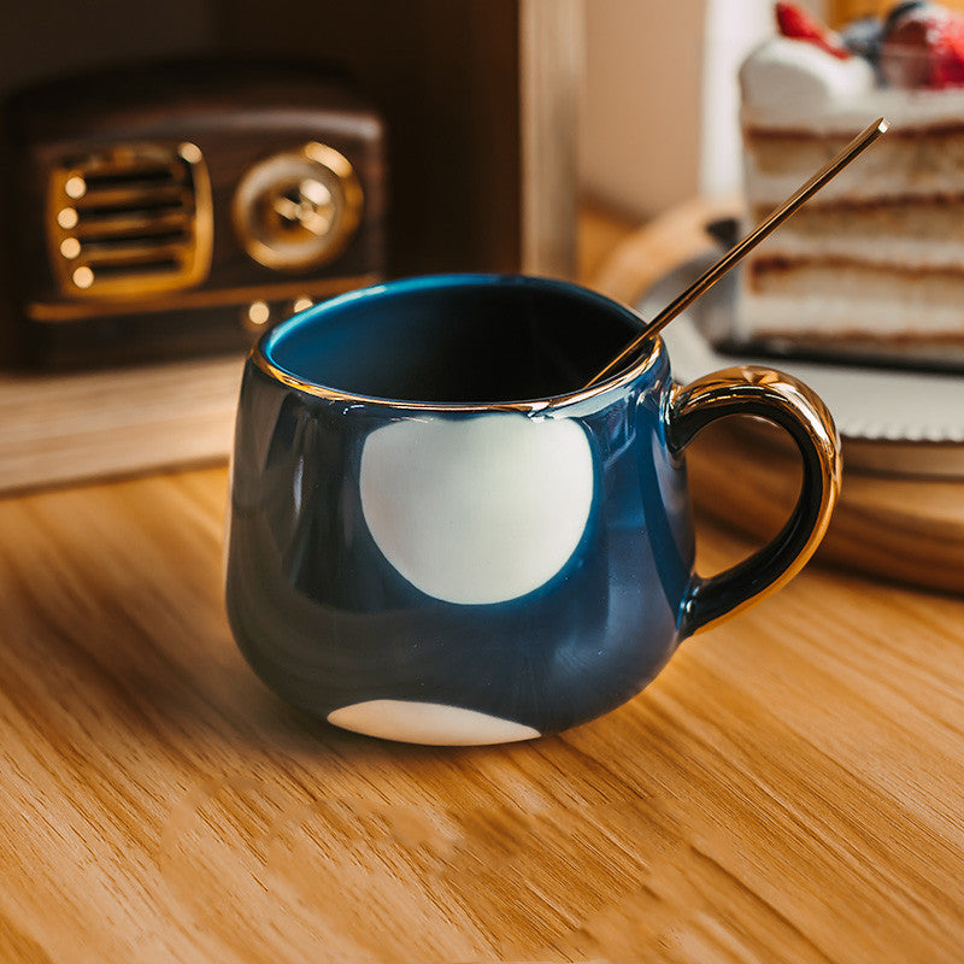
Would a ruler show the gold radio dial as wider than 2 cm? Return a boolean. True
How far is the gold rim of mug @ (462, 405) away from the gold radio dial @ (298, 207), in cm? About 19.4 cm apart.
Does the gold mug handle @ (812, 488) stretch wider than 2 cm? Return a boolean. True
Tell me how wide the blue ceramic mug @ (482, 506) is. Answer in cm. I'd say 12.3 cm.
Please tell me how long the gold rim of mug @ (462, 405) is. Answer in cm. Roughly 7.9 cm at its longest.
